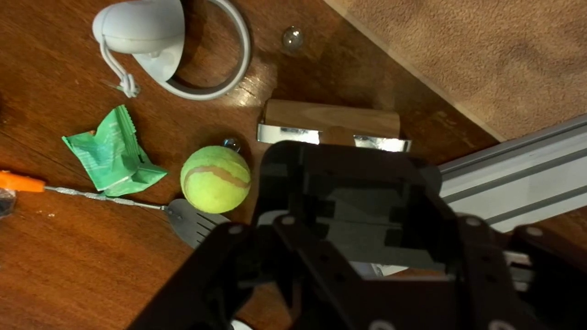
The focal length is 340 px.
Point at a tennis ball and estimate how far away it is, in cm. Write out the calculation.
Position in the image: (215, 181)
Opposite edges: (190, 156), (241, 202)
Size in pixels = √((241 - 190)² + (202 - 156)²) = 69 px
True size ≈ 6.2 cm
Depth = focal length × true size / size in pixels = 340 × 6.2 / 69 = 30.6 cm
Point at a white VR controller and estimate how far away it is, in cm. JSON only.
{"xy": [142, 27], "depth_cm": 20.2}
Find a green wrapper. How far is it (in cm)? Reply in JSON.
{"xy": [113, 156], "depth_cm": 29.2}
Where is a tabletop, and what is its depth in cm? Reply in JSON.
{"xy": [60, 261], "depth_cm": 37.0}
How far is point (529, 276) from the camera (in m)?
0.115
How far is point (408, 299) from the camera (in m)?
0.088
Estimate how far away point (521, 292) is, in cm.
11.6
